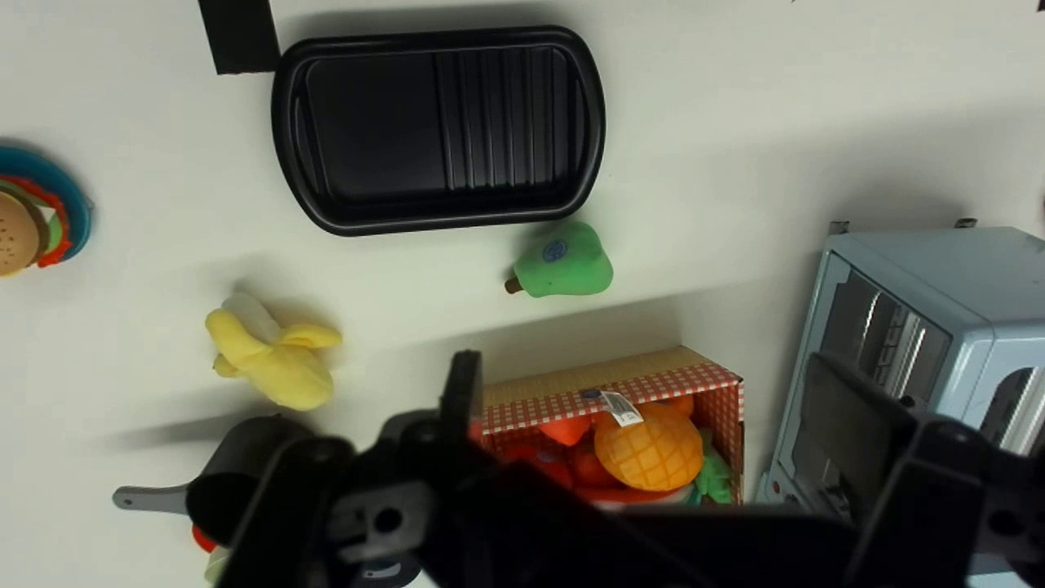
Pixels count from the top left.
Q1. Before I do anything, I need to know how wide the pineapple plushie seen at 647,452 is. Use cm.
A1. roughly 9.4 centimeters

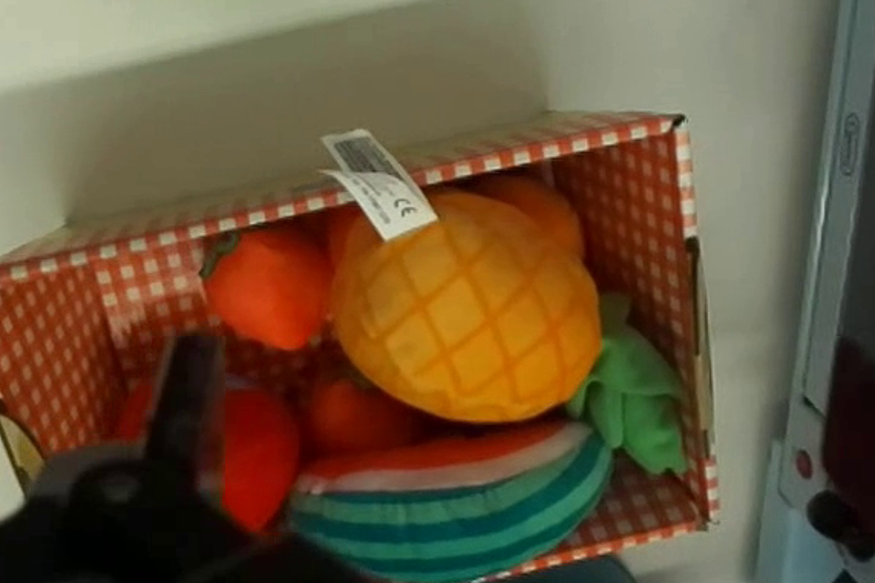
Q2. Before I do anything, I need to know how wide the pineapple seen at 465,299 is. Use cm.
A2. roughly 8.8 centimeters

